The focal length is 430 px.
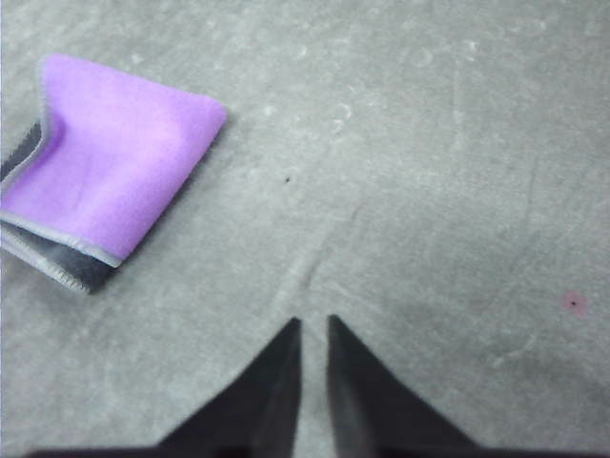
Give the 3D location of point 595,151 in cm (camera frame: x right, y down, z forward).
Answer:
(14.7, -4.0, 22.6)

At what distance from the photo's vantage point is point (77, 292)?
0.247 metres

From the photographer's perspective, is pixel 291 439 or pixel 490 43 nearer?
pixel 291 439

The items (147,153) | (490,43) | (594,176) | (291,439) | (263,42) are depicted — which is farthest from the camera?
(263,42)

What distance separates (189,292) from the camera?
23.4 centimetres

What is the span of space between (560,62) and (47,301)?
328mm

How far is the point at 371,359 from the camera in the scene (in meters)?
0.097

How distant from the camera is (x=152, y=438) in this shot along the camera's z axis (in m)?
0.205

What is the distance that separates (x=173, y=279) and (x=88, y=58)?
0.212m

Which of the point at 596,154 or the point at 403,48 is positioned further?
the point at 403,48

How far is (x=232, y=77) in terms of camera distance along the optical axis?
0.299m

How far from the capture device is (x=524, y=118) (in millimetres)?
242

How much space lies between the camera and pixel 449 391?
19.0cm

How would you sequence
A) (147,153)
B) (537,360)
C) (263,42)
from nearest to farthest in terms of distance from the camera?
(537,360), (147,153), (263,42)

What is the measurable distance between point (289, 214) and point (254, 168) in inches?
1.59

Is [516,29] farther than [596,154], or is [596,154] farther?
[516,29]

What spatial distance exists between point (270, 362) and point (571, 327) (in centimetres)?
15.7

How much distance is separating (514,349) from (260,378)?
0.479ft

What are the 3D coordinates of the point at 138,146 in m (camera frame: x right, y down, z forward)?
(-0.101, -0.047, 0.250)

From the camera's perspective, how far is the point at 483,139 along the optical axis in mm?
241

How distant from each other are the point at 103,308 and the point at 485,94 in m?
0.249

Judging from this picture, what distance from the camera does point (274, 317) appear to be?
21.9cm

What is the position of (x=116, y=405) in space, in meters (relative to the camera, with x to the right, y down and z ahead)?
(-0.097, 0.088, 0.214)
